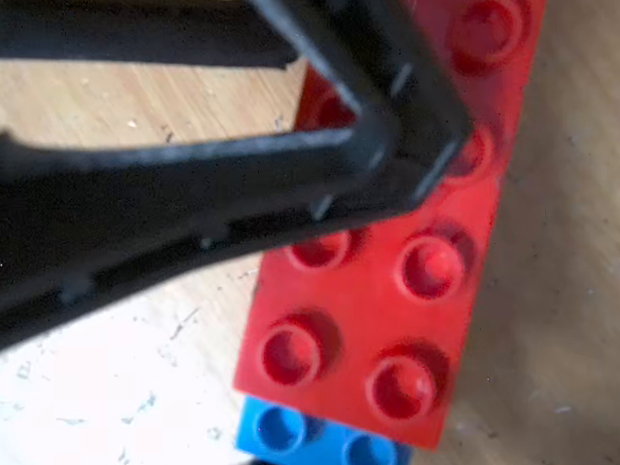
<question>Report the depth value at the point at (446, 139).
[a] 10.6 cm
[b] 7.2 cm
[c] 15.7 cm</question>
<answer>b</answer>
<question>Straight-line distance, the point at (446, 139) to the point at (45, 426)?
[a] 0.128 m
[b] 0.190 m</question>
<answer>a</answer>
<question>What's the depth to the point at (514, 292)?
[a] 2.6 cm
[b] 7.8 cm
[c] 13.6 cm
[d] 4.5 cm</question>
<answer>c</answer>
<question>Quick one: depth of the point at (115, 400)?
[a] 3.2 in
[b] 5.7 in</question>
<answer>b</answer>
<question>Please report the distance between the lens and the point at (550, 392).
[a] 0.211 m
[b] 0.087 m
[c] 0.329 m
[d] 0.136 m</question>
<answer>d</answer>
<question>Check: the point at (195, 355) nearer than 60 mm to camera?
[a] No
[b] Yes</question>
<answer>a</answer>
